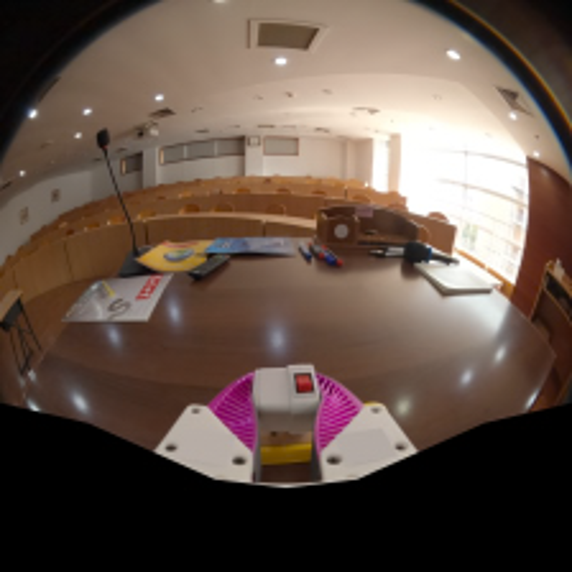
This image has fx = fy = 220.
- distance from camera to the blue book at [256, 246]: 73.5cm.
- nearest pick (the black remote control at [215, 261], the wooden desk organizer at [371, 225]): The black remote control.
